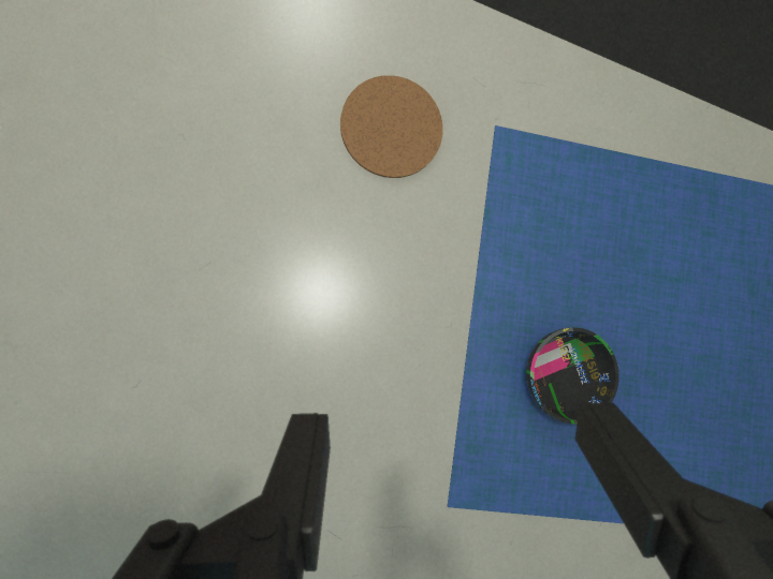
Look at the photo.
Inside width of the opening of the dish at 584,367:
7.2 cm
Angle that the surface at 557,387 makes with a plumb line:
90°
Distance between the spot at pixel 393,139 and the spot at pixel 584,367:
25.1 cm
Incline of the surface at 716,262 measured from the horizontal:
0°
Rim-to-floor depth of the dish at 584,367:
1.7 cm
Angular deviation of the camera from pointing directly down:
11°
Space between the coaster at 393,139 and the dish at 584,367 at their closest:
17.3 cm
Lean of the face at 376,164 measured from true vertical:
90°
